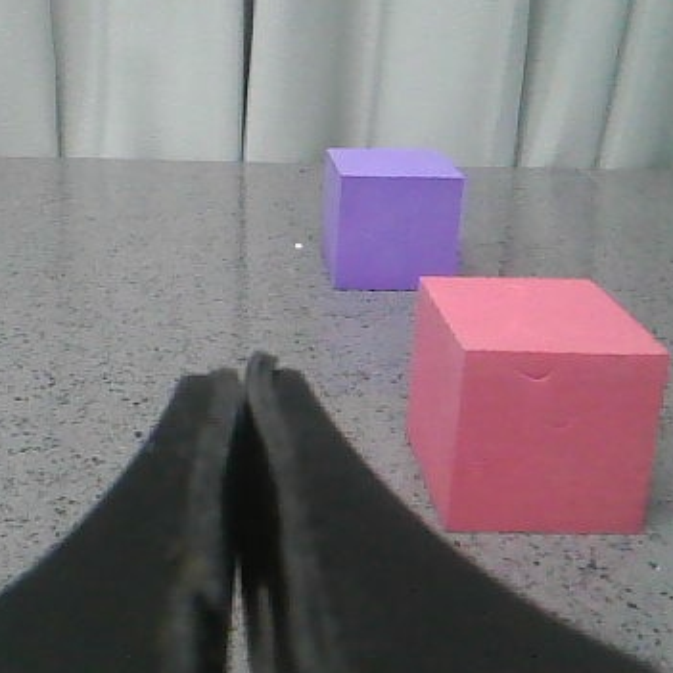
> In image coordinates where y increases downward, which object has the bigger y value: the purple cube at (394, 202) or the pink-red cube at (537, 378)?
The pink-red cube.
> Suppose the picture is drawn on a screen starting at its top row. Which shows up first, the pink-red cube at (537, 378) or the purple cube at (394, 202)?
The purple cube.
